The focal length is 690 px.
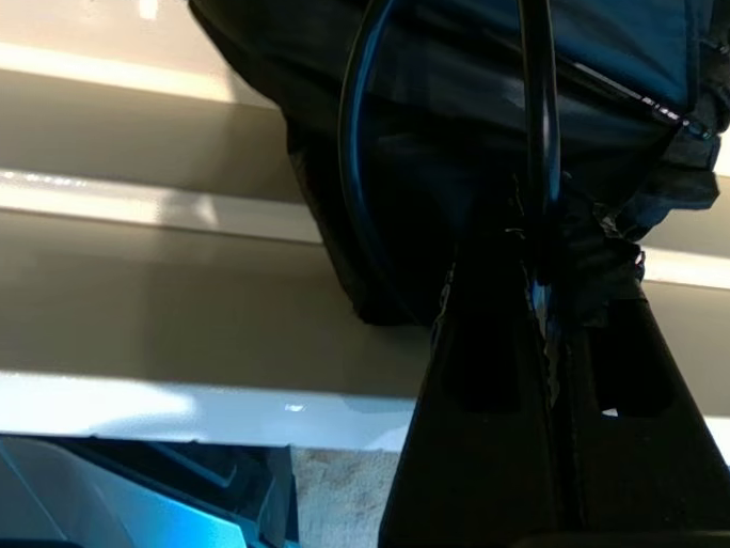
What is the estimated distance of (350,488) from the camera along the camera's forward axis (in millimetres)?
802

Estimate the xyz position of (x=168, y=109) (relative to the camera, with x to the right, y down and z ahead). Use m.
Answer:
(-0.063, -0.054, 0.232)

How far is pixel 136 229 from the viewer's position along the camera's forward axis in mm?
201

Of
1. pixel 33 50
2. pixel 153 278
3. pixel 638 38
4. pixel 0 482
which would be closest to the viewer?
pixel 638 38

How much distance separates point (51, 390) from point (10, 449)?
0.29 meters

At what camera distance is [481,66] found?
0.15 metres

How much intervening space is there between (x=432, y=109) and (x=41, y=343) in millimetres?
101

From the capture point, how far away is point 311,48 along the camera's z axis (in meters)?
0.16

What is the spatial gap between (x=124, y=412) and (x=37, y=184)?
0.07 m

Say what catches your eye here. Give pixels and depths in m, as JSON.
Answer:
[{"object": "drawer wall", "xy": [48, 275], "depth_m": 0.183}, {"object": "umbrella", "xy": [464, 9], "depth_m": 0.142}]

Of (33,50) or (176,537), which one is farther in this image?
(176,537)

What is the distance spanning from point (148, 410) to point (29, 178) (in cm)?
7.8

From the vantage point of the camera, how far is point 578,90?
0.15 meters

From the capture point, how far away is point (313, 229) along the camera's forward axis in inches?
8.06

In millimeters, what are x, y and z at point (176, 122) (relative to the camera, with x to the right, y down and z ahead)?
(-58, -48, 227)

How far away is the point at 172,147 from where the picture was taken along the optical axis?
0.21 m

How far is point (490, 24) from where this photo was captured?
0.470 ft

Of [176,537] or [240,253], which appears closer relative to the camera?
[240,253]
